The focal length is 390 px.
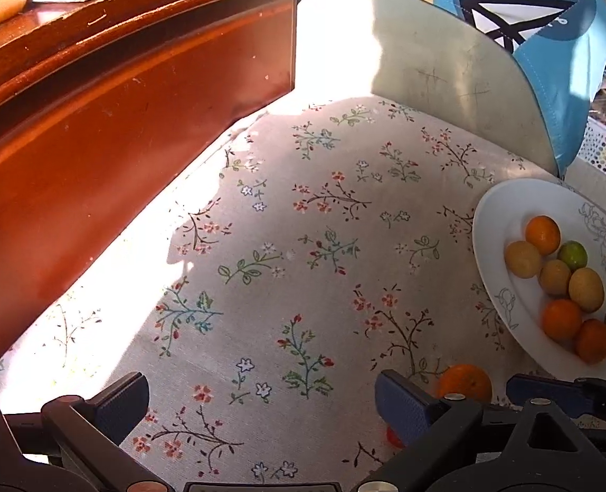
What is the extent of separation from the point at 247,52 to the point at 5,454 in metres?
0.35

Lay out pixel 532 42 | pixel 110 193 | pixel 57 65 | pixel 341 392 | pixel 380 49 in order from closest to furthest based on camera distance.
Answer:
pixel 57 65 → pixel 341 392 → pixel 110 193 → pixel 532 42 → pixel 380 49

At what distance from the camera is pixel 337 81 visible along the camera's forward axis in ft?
1.39

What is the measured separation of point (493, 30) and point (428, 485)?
37.1 cm

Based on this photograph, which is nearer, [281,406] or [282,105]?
[281,406]

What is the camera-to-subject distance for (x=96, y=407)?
0.302 ft

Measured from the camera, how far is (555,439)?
7.3cm

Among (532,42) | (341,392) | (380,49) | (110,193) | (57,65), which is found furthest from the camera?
(380,49)

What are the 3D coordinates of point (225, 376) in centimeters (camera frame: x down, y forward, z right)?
(7.4, 21.3, -4.4)

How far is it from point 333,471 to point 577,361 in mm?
185

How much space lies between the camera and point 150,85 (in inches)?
9.75

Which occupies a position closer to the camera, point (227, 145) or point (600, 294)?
point (600, 294)

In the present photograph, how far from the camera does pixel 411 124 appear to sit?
37.6 cm

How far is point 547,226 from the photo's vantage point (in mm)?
267

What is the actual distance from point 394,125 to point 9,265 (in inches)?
13.88

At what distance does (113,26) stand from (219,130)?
173 mm

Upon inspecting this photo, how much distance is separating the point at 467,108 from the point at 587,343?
25.7 centimetres

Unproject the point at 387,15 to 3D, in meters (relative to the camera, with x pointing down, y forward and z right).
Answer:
(-0.234, 0.344, 0.089)

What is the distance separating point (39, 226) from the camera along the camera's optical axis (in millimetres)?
210

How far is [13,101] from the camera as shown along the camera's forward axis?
0.16 m

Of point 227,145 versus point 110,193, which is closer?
point 110,193

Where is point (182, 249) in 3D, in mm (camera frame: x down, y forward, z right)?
(2, 271, -85)

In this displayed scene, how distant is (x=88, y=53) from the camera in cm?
17.5
